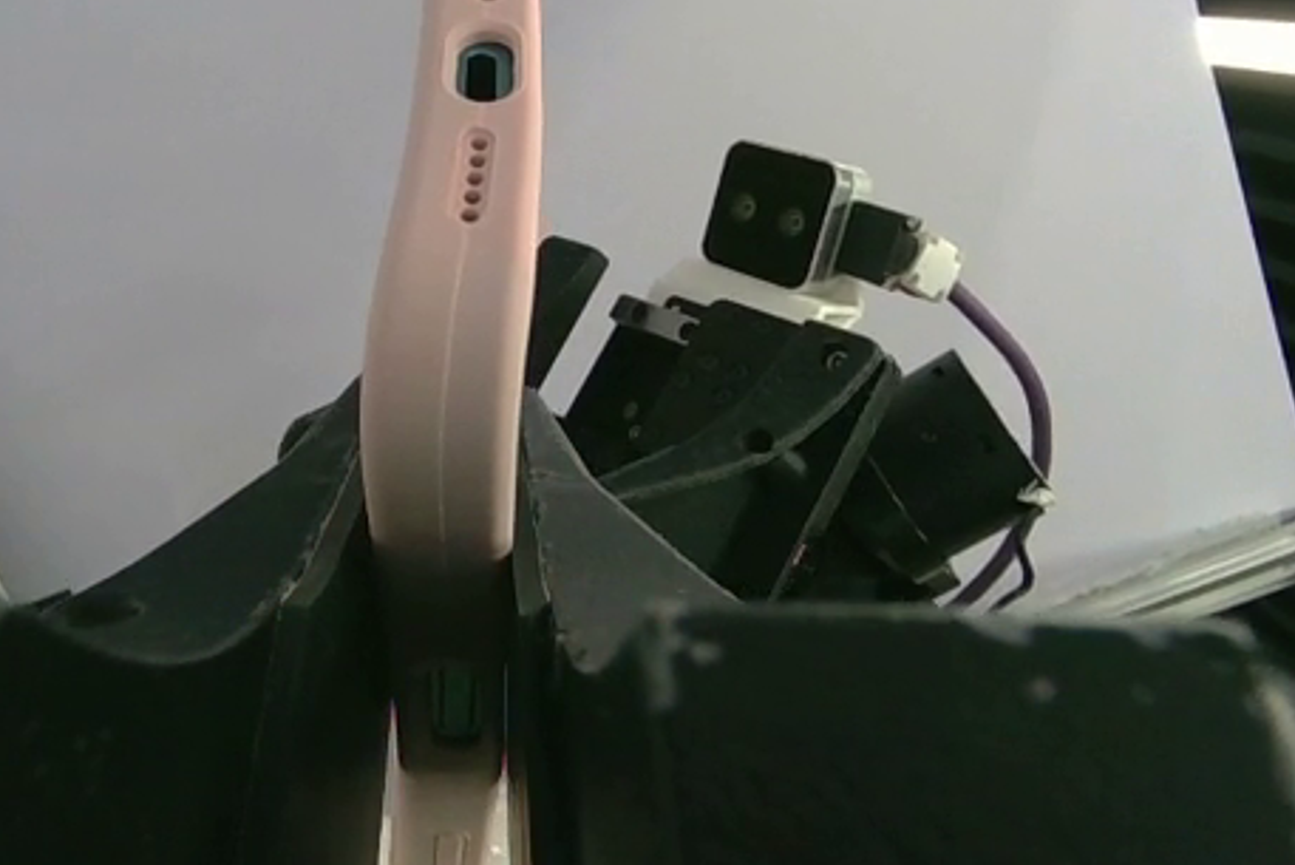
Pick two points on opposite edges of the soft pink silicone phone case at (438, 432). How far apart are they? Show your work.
Physical span ≈ 1.2 cm
Edge pixels: (364, 427), (517, 438)
Apparent span = √((517 − 364)² + (438 − 427)²) = 153 px
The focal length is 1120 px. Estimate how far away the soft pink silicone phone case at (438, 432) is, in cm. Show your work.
Distance = focal length × physical span ÷ apparent span = 1120 × 1.2 ÷ 153 = 8.8 cm
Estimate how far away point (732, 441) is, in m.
0.266
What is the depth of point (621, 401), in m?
0.336
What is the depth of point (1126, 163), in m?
0.808
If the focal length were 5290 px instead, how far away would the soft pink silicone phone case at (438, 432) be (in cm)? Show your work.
Distance = focal length × physical span ÷ apparent span = 5290 × 1.2 ÷ 153 = 41.5 cm
